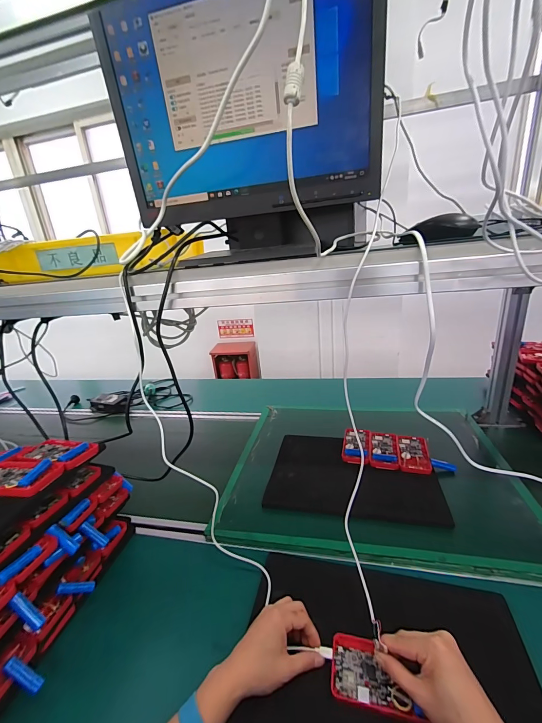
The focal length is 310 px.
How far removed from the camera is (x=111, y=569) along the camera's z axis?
53.6 cm

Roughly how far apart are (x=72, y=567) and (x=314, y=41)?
0.812 metres

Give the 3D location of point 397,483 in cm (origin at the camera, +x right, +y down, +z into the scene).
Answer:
(26.1, 25.1, 63.3)

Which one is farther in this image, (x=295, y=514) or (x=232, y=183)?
(x=295, y=514)

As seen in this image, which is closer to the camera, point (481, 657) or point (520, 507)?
point (481, 657)

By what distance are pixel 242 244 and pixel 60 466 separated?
45.8cm

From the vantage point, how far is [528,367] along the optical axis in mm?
837

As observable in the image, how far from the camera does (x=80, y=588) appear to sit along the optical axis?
463 mm

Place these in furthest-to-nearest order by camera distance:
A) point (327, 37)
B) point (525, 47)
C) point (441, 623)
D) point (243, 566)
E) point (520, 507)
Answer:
point (525, 47), point (520, 507), point (243, 566), point (441, 623), point (327, 37)

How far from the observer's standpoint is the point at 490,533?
1.801ft

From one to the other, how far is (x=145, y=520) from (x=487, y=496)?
0.687 metres

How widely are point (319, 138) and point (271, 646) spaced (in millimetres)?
639

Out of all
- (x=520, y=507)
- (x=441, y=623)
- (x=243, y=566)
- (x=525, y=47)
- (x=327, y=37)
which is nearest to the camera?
(x=327, y=37)

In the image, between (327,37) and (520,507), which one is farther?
(520,507)

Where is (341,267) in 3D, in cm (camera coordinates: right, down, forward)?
(9.1, -12.1, 39.2)

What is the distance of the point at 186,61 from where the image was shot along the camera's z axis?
1.312 ft

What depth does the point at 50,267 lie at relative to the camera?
2.274 feet

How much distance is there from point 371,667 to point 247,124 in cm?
71.0

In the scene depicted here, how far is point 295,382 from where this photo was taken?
6.711 feet

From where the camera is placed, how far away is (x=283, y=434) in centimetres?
83.2

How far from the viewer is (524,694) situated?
1.136ft

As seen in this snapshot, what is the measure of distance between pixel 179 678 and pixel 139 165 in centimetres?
71.3

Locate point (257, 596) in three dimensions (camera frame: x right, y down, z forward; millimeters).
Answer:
(-20, 354, 463)
